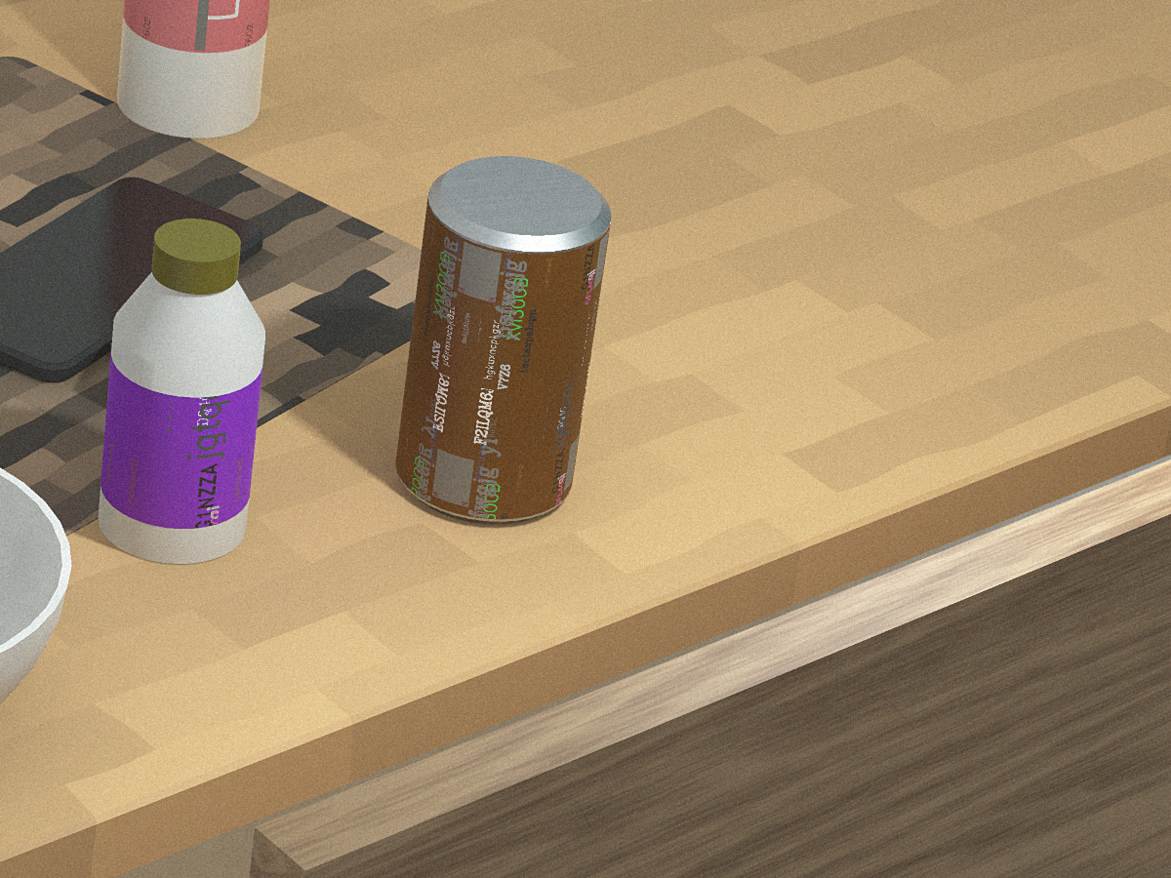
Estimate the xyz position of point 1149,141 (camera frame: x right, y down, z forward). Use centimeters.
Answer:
(24.9, -13.1, 192.0)

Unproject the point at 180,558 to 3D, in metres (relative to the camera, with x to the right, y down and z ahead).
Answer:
(-0.144, 0.042, 1.543)

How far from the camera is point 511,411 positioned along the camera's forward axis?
156.2cm

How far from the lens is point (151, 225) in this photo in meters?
1.729

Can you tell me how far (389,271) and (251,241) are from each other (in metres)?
0.057

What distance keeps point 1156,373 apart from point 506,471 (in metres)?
0.313

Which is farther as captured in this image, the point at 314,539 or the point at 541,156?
the point at 541,156

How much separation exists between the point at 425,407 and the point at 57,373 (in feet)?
0.502

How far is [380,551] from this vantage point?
1568 mm

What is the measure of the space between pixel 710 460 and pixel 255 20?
0.979ft

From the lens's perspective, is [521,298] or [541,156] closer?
[521,298]

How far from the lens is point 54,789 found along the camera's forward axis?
4.674 feet

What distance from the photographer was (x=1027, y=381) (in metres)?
1.729

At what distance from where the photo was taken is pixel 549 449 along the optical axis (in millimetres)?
1579

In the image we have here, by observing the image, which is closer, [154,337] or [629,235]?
[154,337]

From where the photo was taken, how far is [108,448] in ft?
5.040

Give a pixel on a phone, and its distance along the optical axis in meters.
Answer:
(89, 274), 1.690 meters

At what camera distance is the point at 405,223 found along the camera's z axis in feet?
5.820
